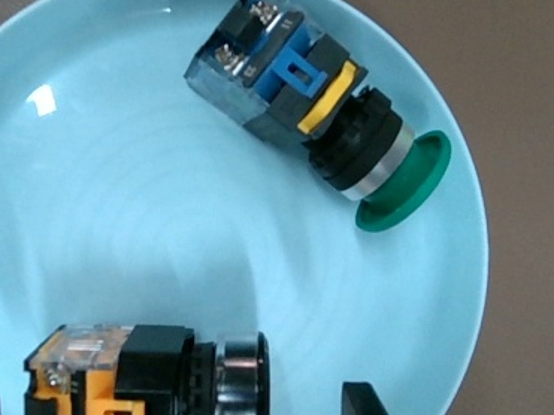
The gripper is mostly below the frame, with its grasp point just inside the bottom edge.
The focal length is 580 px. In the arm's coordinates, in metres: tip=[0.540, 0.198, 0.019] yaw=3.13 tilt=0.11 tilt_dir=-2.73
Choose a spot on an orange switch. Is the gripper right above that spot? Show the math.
Orange switch: pixel (132, 396)
Going straight down, the gripper lands at: (174, 396)
Offset right in the picture ≈ -0.011 m
Offset up in the picture ≈ 0.004 m
Picture right, in the arm's axes = (cos(yaw), sin(yaw)) = (cos(3.13), sin(3.13)) = (-1.000, 0.012)
Picture up, in the arm's axes = (-sin(yaw), cos(yaw)) = (-0.012, -1.000)
Move = offset right * picture right + offset up * picture up = -0.011 * (-1.000, 0.012) + 0.004 * (-0.012, -1.000) = (0.011, -0.004) m
Goal = tip + move = (0.540, 0.198) + (0.011, -0.004) = (0.551, 0.194) m
Distance to move = sqrt(0.011^2 + (-0.004)^2) = 0.012 m
Lined up (within 0.02 m)? 0.012 < 0.02, so yes
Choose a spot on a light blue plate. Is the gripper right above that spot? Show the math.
Light blue plate: pixel (102, 187)
Going straight down, the gripper lands at: (174, 396)
Offset right in the picture ≈ -0.021 m
Offset up in the picture ≈ 0.059 m
Picture right, in the arm's axes = (cos(yaw), sin(yaw)) = (cos(3.13), sin(3.13)) = (-1.000, 0.012)
Picture up, in the arm's axes = (-sin(yaw), cos(yaw)) = (-0.012, -1.000)
Move = offset right * picture right + offset up * picture up = -0.021 * (-1.000, 0.012) + 0.059 * (-0.012, -1.000) = (0.020, -0.059) m
Goal = tip + move = (0.540, 0.198) + (0.020, -0.059) = (0.560, 0.139) m
Distance to move = sqrt(0.020^2 + (-0.059)^2) = 0.062 m
Lined up (within 0.02 m)? 0.062 >= 0.02, so no
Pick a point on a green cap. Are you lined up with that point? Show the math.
Green cap: pixel (408, 184)
Going straight down, the gripper lands at: (174, 396)
Offset right in the picture ≈ 0.071 m
Offset up in the picture ≈ 0.059 m
Picture right, in the arm's axes = (cos(yaw), sin(yaw)) = (cos(3.13), sin(3.13)) = (-1.000, 0.012)
Picture up, in the arm's axes = (-sin(yaw), cos(yaw)) = (-0.012, -1.000)
Move = offset right * picture right + offset up * picture up = 0.071 * (-1.000, 0.012) + 0.059 * (-0.012, -1.000) = (-0.072, -0.058) m
Goal = tip + move = (0.540, 0.198) + (-0.072, -0.058) = (0.468, 0.140) m
Distance to move = sqrt((-0.072)^2 + (-0.058)^2) = 0.092 m
Lined up (within 0.02 m)? 0.092 >= 0.02, so no
